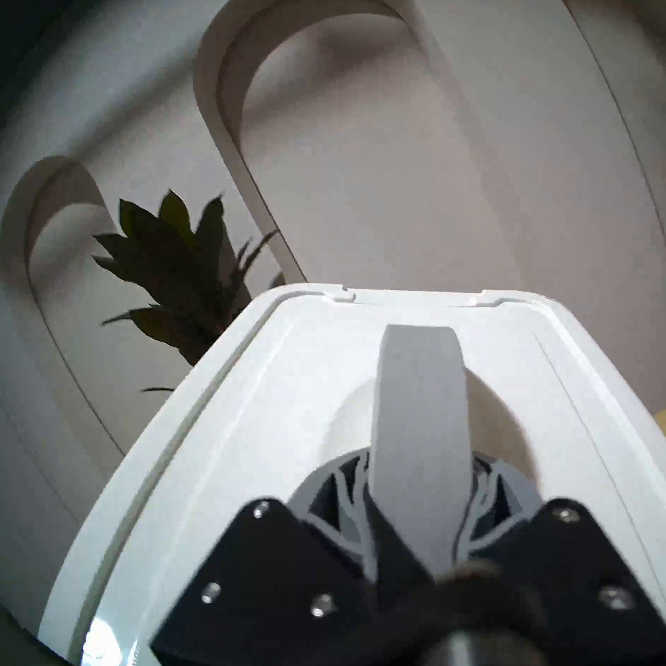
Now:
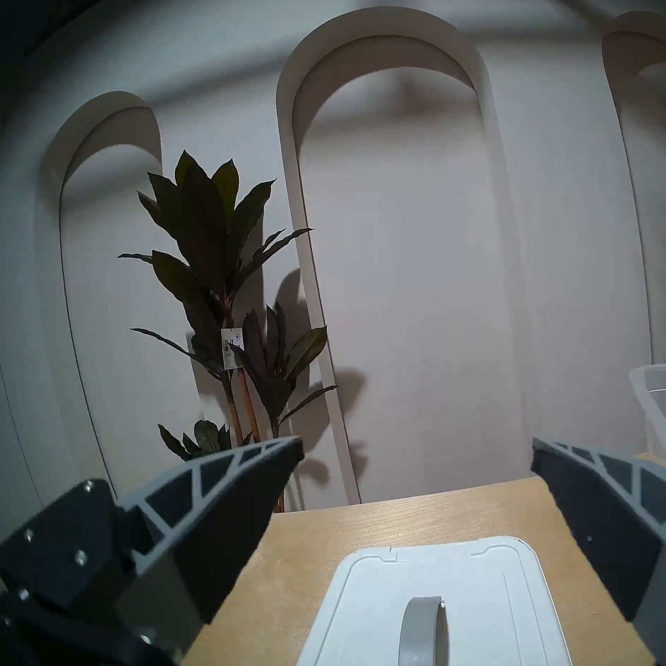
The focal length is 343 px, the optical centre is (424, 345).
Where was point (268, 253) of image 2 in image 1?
[245, 268]
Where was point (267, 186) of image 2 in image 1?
[218, 201]
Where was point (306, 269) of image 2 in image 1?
[289, 270]
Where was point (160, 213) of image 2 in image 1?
[122, 267]
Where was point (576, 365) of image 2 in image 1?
[593, 283]
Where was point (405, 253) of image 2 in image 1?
[384, 217]
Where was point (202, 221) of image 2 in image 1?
[166, 262]
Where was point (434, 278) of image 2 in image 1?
[422, 234]
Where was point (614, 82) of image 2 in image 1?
out of view
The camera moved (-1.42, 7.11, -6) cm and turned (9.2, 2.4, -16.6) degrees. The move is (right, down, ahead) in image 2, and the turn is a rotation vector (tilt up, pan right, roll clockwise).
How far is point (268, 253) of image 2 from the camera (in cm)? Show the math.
Match in image 1: (245, 268)
Lens distortion: too large to triangulate
Depth ≈ 103.7 cm
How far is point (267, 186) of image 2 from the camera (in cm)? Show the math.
Match in image 1: (218, 201)
Lens distortion: too large to triangulate
Depth ≈ 95.2 cm
